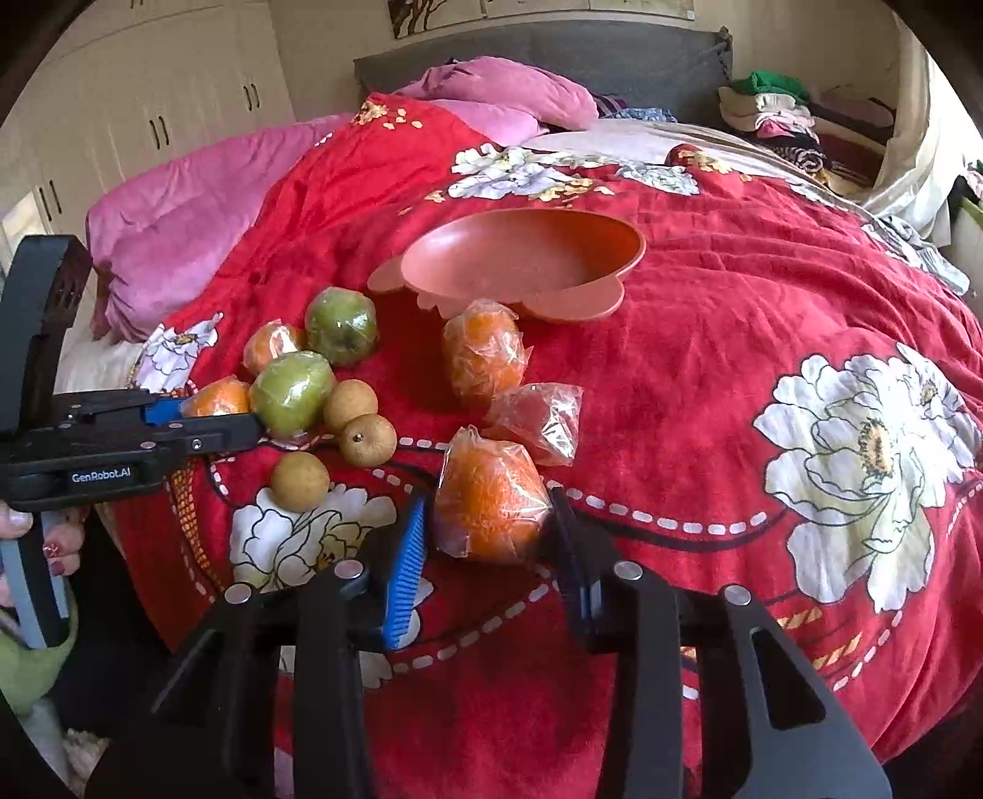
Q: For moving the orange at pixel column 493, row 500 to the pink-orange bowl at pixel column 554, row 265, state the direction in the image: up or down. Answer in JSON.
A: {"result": "up"}
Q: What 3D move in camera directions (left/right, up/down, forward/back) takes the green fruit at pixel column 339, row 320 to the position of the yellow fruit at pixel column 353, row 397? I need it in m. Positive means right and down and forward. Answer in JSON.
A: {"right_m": 0.020, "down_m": 0.043, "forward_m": -0.027}
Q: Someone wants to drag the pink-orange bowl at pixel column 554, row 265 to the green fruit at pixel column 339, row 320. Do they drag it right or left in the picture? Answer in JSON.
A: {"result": "left"}
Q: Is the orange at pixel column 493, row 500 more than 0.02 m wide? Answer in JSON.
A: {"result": true}
